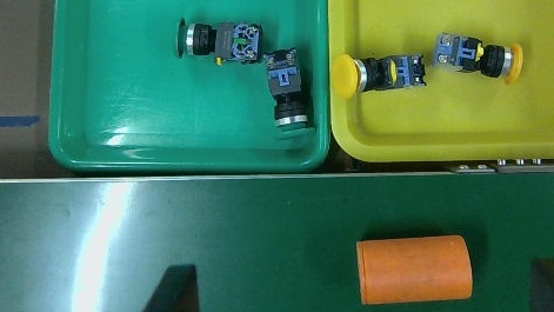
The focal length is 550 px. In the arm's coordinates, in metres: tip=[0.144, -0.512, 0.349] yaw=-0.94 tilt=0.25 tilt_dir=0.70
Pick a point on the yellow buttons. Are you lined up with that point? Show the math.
Yellow buttons: at (478, 55)
Spot straight below the gripper: (344, 197)
Error right in the picture: about 0.119 m
Error up in the picture: about 0.116 m
Picture right, in the arm's axes = (cos(yaw), sin(yaw)) = (cos(-0.94), sin(-0.94)) = (0.590, -0.808)
Picture up, in the arm's axes = (-sin(yaw), cos(yaw)) = (0.808, 0.590)
Move = error right * picture right + error up * picture up = 0.119 * (0.590, -0.808) + 0.116 * (0.808, 0.590) = (0.164, -0.028) m
New position = tip + move = (0.144, -0.512) + (0.164, -0.028) = (0.308, -0.540) m
Length of the move = sqrt(0.164^2 + (-0.028)^2) = 0.166 m
Lined up (within 0.02 m)? 0.166 >= 0.02, so no
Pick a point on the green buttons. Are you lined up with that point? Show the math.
Green buttons: at (217, 39)
Spot straight below the gripper: (344, 197)
Error right in the picture: about -0.110 m
Error up in the picture: about 0.138 m
Picture right, in the arm's axes = (cos(yaw), sin(yaw)) = (cos(-0.94), sin(-0.94)) = (0.590, -0.808)
Picture up, in the arm's axes = (-sin(yaw), cos(yaw)) = (0.808, 0.590)
Move = error right * picture right + error up * picture up = -0.110 * (0.590, -0.808) + 0.138 * (0.808, 0.590) = (0.047, 0.170) m
New position = tip + move = (0.144, -0.512) + (0.047, 0.170) = (0.191, -0.342) m
Length of the move = sqrt(0.047^2 + 0.170^2) = 0.176 m
Lined up (within 0.02 m)? 0.176 >= 0.02, so no
